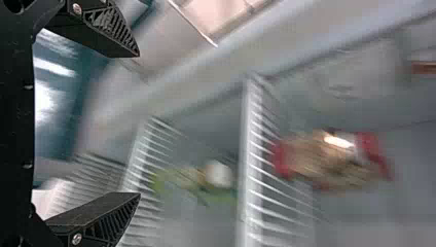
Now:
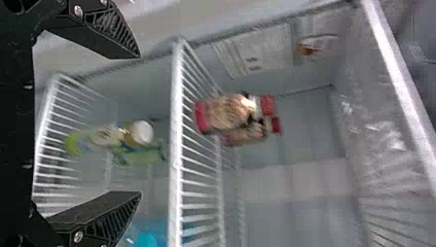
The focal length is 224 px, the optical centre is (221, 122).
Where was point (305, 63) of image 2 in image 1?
[422, 84]
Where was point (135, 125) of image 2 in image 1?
[209, 166]
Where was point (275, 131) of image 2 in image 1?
[381, 176]
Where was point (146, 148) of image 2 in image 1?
[223, 190]
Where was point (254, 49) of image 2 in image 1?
[345, 76]
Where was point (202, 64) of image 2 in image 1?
[279, 98]
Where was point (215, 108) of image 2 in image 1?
[295, 149]
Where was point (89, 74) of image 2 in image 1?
[174, 116]
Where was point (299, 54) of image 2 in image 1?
[410, 74]
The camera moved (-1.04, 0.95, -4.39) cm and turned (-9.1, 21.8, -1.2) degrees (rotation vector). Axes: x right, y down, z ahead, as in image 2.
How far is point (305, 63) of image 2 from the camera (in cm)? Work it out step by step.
Same point in image 1: (422, 84)
Lens distortion: small
Without the rotation = (422, 84) rotated by (9.1, -21.8, 1.2) degrees = (308, 61)
Shift in x = 308 - 305 = 3 px, too small to triangulate
Estimated depth ~ 49.8 cm
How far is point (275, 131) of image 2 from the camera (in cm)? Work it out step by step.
Same point in image 1: (381, 176)
Lens distortion: small
Without the rotation = (381, 176) rotated by (9.1, -21.8, 1.2) degrees = (273, 135)
Shift in y = 135 - 131 = 4 px, too small to triangulate
Estimated depth ~ 47.5 cm
